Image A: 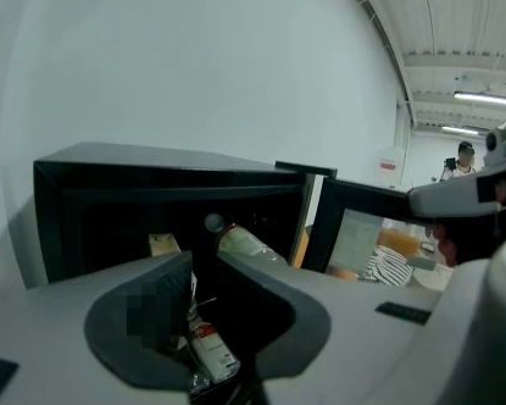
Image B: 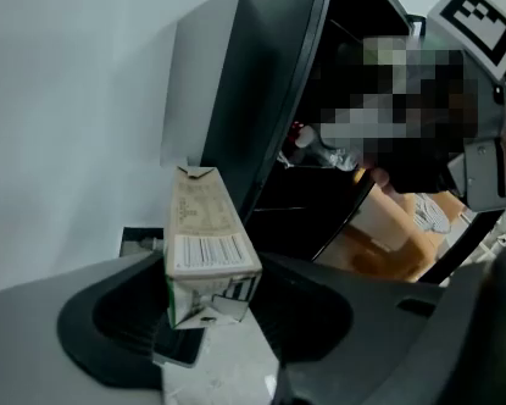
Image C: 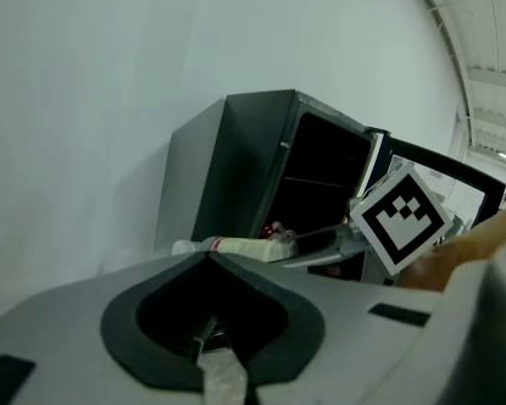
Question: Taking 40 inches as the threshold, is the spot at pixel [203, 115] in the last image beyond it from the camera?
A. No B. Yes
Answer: A.

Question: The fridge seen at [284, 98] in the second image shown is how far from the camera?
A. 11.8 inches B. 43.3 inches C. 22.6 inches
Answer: A.

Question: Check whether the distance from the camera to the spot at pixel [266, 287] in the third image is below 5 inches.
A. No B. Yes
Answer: B.

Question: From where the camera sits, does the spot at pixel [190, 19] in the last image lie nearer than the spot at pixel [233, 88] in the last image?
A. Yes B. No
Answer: A.

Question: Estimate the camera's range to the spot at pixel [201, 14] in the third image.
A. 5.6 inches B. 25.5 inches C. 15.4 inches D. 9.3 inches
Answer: C.

